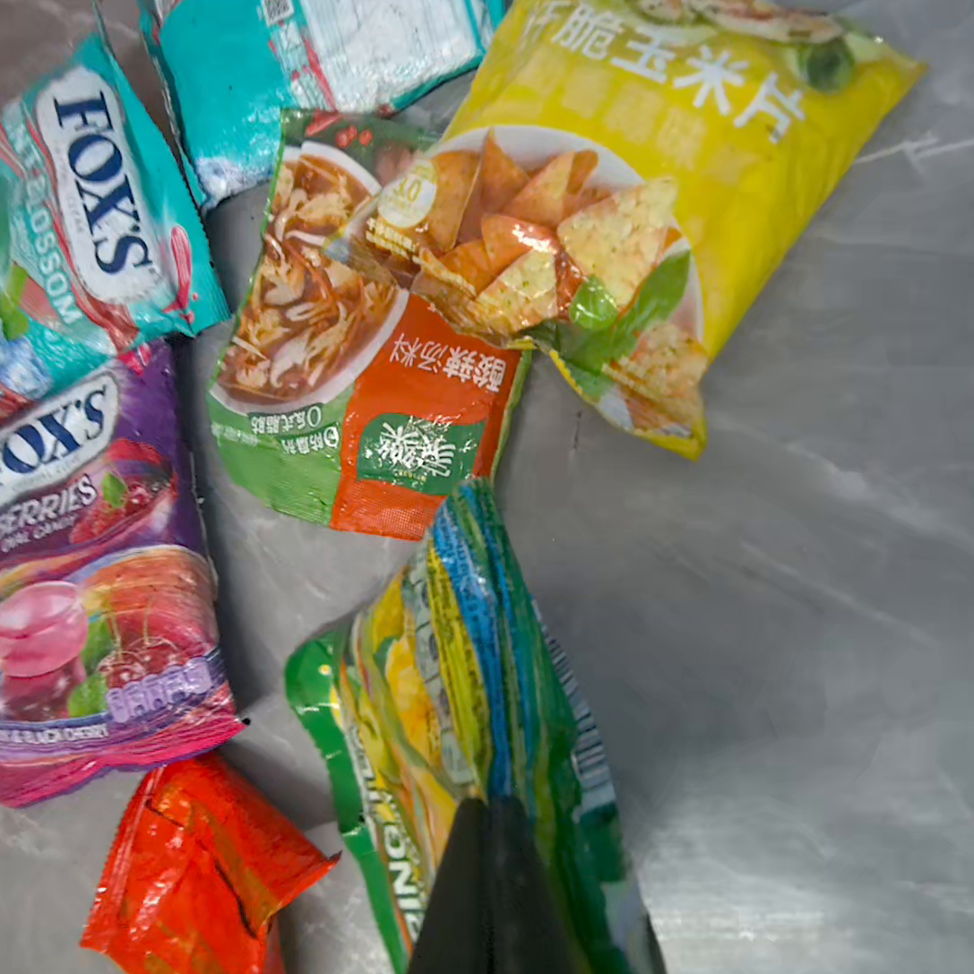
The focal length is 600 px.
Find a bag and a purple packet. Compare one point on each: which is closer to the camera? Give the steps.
Bag: pixel (667, 117), depth: about 16.2 cm
Purple packet: pixel (81, 577), depth: about 22.1 cm
Depths: 16.2 < 22.1
Answer: bag
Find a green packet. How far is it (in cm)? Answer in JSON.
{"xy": [446, 727], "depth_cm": 10.4}
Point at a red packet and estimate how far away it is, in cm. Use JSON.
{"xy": [213, 861], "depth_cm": 20.9}
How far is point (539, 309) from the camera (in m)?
0.179
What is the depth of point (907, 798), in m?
0.166
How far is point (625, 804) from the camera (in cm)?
18.7
